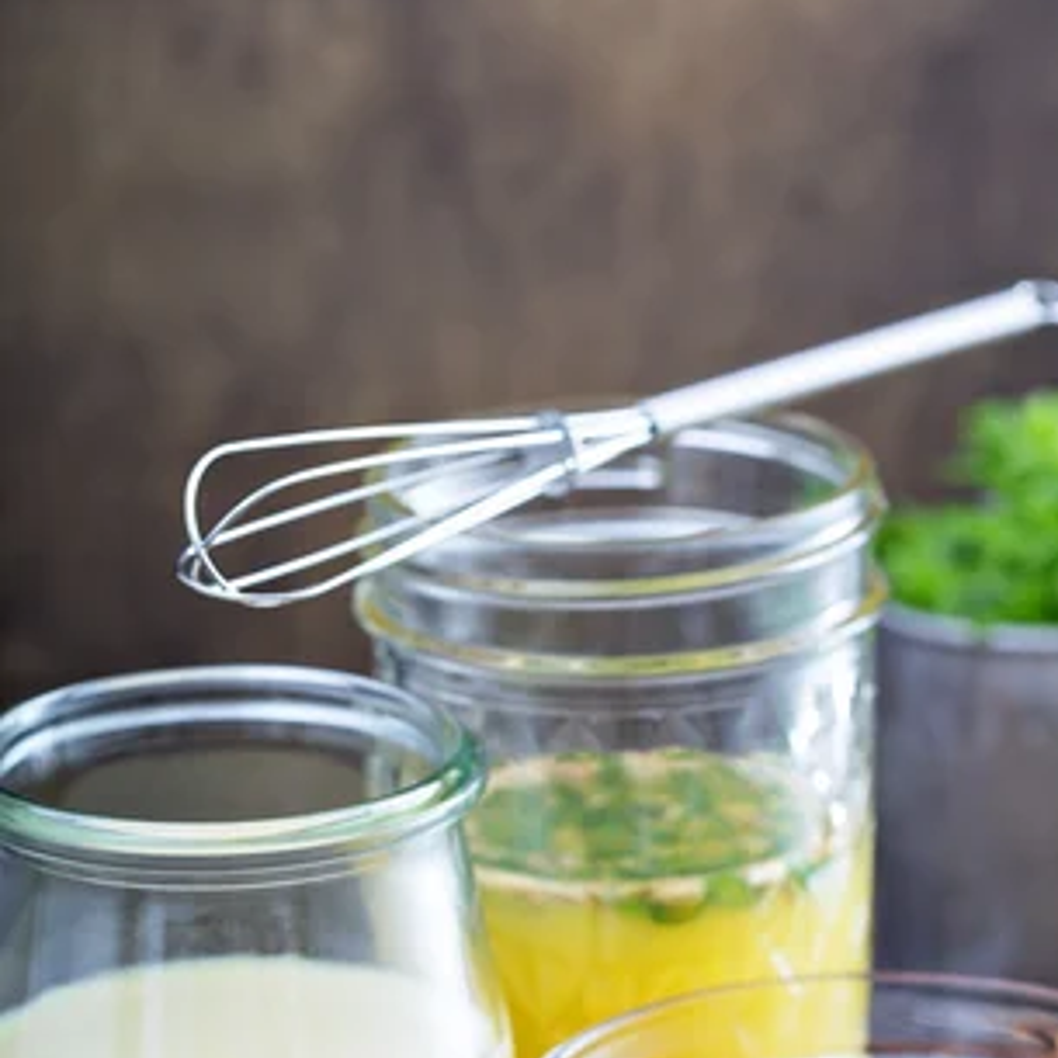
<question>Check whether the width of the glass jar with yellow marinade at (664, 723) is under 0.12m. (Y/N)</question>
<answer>Y</answer>
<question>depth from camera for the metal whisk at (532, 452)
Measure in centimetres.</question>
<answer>That's 79.0cm.</answer>
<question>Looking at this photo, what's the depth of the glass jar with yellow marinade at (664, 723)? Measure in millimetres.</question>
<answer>749mm.</answer>
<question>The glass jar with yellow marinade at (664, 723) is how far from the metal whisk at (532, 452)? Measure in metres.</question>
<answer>About 0.068m, straight-line.</answer>
